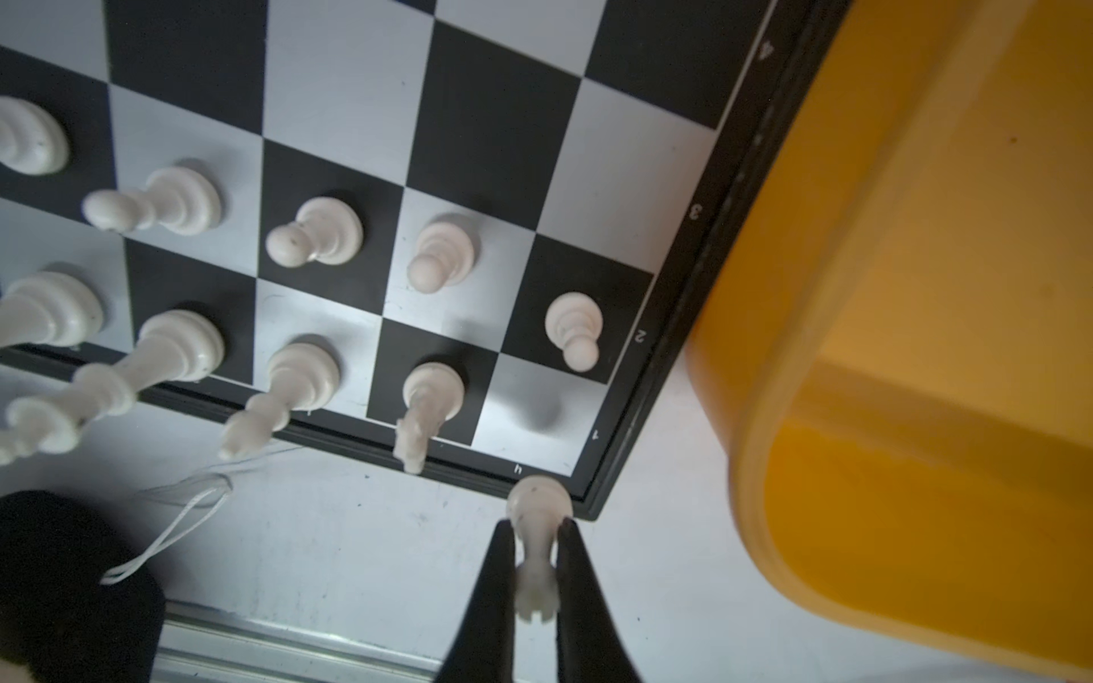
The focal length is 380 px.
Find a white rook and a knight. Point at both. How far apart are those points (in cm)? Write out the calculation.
White rook: pixel (535, 552), depth: about 8.6 cm
Knight: pixel (428, 402), depth: about 10.3 cm
Gap in the image plane: about 4.1 cm
Depth gap = 10.3 - 8.6 = 1.7 cm
Distance = sqrt(gap in the image plane^2 + depth gap^2) = sqrt(4.1^2 + 1.7^2) = 4.4 cm
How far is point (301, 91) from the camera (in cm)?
9.1
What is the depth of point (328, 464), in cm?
15.8
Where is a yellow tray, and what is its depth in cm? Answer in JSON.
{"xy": [887, 354], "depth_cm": 13.4}
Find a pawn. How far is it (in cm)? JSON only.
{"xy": [574, 328], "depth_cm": 9.9}
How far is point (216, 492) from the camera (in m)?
0.163
